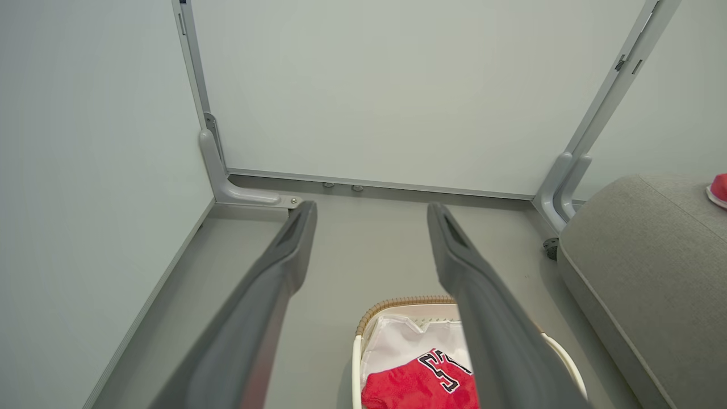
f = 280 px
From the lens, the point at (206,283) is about 0.58 metres away.
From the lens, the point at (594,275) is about 0.53 metres away.
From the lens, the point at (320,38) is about 0.58 metres away.
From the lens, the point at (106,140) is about 0.34 metres away.
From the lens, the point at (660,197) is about 0.46 metres away.
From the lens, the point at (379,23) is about 0.57 metres away.
